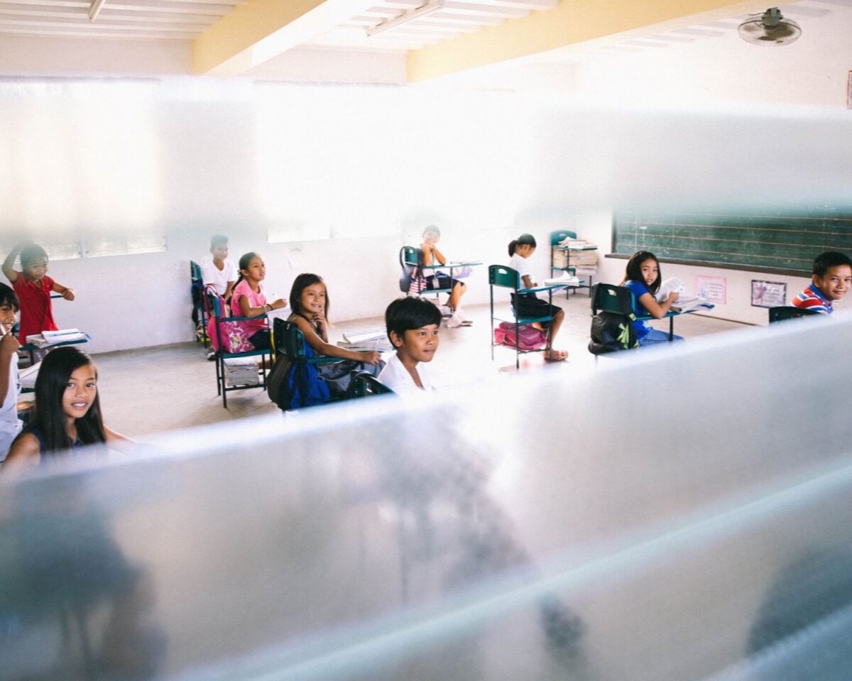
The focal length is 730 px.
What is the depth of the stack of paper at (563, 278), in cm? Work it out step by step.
Edge pixels: (544, 280), (579, 280)
Real size ≈ 28.0 cm
Size in pixels = 579 - 544 = 35 px
Depth = focal length · real size / size in pixels = 730 · 28.0 / 35 = 584.0 cm
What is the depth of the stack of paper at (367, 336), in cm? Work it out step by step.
Edge pixels: (343, 339), (386, 335)
Real size ≈ 21.7 cm
Size in pixels = √((386 - 343)² + (339 - 335)²) = 43 px
Depth = focal length · real size / size in pixels = 730 · 21.7 / 43 = 368.4 cm
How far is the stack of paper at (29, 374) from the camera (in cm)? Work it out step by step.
Edge pixels: (36, 362), (29, 391)
Real size ≈ 12.0 cm
Size in pixels = √((36 - 29)² + (391 - 362)²) = 30 px
Depth = focal length · real size / size in pixels = 730 · 12.0 / 30 = 292.0 cm
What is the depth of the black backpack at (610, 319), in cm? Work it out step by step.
Edge pixels: (611, 284), (611, 353)
Real size ≈ 37.4 cm
Size in pixels = 353 - 284 = 69 px
Depth = focal length · real size / size in pixels = 730 · 37.4 / 69 = 395.7 cm
